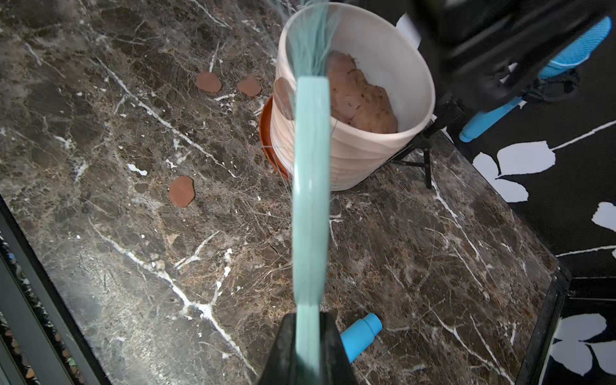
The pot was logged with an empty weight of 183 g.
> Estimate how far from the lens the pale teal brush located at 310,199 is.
61 mm
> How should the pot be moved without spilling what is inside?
Keep it upright and move slowly.
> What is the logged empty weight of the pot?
The pot's logged empty weight is 183 g.
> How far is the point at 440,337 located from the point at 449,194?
261 mm
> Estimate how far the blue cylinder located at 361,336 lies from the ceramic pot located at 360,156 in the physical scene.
228 mm
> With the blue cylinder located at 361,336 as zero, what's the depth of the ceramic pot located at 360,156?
-46 mm
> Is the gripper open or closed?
The gripper is closed on a handle.
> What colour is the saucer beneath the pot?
The saucer is orange.
